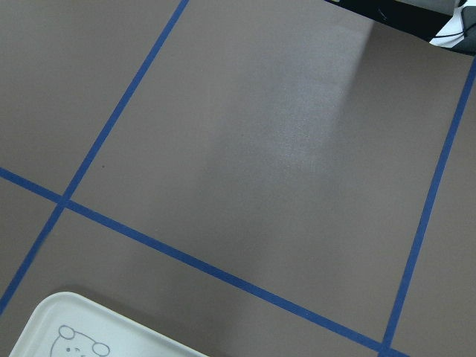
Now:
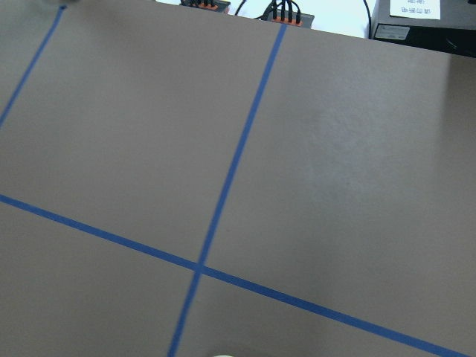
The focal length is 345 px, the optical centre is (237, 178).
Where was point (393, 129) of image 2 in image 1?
[299, 87]
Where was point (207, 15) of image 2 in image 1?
out of view
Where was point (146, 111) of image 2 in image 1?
[35, 18]
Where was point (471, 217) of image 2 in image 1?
[352, 187]
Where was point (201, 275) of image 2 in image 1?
[64, 209]
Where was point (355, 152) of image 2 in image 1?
[256, 104]
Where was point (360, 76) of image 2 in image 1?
[278, 26]
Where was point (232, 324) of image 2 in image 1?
[88, 264]
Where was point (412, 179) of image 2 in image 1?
[305, 141]
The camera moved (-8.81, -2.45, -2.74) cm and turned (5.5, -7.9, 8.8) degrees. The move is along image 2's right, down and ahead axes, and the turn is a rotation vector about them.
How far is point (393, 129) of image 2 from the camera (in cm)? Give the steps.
Same point in image 1: (299, 87)
Lens distortion: small
With the camera's turn undone = (299, 87) rotated by (-5.5, 7.9, -8.8) degrees = (335, 107)
Shift in x = 335 - 393 = -58 px
Pixels from centre = 335 - 237 = 98 px
Depth = (focal length * move right - pixels from centre * move ahead) / shift = (345 * (-8.81) - 98 * (-2.74)) / (-58) = (-3039.45 - (-268.52)) / (-58) = -2770.93 / (-58) = 47.8 cm
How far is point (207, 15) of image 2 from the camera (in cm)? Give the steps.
Same point in image 1: out of view, so can't triangulate
Estimated depth: about 58.5 cm
